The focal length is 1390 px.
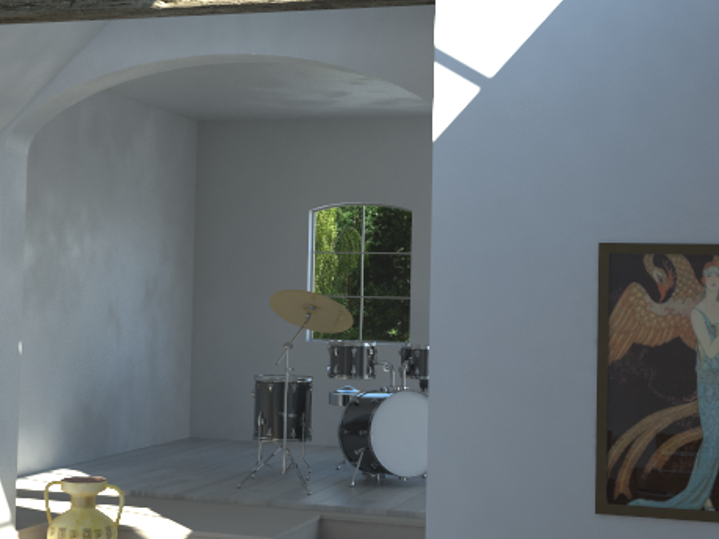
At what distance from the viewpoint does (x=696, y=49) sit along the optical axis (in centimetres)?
539

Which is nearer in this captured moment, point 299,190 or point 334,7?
point 334,7

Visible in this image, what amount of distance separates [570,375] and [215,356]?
7.63m

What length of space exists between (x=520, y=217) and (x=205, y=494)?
14.5ft

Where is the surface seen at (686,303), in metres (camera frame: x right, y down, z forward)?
(1.25, 0.13, 5.37)

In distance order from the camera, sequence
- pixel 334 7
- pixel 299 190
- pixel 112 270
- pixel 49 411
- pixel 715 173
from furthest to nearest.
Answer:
pixel 299 190 > pixel 112 270 > pixel 49 411 > pixel 334 7 > pixel 715 173

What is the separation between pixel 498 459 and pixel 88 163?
6.10 meters

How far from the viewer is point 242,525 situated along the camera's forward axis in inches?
326

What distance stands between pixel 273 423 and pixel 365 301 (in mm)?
2602

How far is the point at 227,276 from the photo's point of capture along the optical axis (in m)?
12.8

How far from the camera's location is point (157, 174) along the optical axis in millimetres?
12062

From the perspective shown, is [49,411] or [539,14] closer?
[539,14]

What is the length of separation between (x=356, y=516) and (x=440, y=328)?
341cm

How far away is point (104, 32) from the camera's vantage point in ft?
24.6

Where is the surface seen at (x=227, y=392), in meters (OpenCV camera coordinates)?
(-1.21, 1.13, 12.75)

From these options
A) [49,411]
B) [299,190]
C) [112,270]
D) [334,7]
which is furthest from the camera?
[299,190]

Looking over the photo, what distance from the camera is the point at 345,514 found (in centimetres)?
882

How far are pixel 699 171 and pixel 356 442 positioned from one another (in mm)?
5107

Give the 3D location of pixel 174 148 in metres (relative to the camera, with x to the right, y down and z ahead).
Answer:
(-1.66, -1.09, 12.41)

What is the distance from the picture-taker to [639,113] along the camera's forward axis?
5441 millimetres

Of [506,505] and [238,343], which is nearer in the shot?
[506,505]

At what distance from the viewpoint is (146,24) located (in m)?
7.42

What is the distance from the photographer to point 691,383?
5.36 metres
